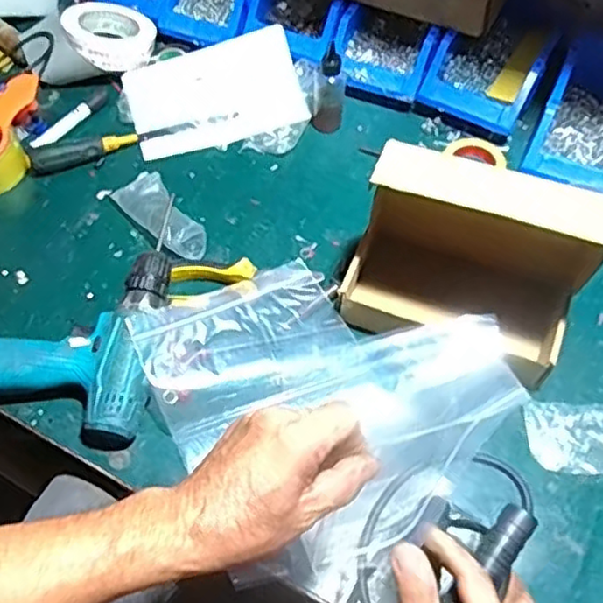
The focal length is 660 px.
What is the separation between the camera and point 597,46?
769 millimetres

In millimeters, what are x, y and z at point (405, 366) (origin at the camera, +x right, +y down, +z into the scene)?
(92, 59, 612)

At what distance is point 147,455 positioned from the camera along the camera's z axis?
59.1 centimetres

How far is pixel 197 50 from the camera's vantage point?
848 millimetres

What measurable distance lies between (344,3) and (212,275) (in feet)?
1.26

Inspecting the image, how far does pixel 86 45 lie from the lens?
2.645 feet

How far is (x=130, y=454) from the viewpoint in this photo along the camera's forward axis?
0.59m

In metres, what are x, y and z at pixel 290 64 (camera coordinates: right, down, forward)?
(-0.017, -0.295, 0.829)

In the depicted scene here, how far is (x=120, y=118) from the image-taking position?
794 mm

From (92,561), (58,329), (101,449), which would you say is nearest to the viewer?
(92,561)

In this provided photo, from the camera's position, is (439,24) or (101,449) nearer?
(101,449)

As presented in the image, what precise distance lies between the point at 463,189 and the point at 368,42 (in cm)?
36.8

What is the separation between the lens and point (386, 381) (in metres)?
0.61

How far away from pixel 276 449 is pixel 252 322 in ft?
0.88

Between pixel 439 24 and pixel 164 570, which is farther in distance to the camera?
pixel 439 24

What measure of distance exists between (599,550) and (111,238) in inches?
21.78

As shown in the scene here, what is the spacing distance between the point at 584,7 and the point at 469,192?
425 mm

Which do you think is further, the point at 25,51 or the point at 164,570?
the point at 25,51

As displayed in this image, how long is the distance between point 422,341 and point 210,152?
1.165 feet

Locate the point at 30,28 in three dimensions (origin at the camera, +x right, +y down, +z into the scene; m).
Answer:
(-0.356, -0.357, 0.835)

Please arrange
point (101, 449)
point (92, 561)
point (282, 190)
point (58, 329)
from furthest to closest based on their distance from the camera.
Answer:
point (282, 190), point (58, 329), point (101, 449), point (92, 561)

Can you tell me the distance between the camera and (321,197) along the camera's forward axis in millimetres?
762

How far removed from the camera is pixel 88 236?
721 mm
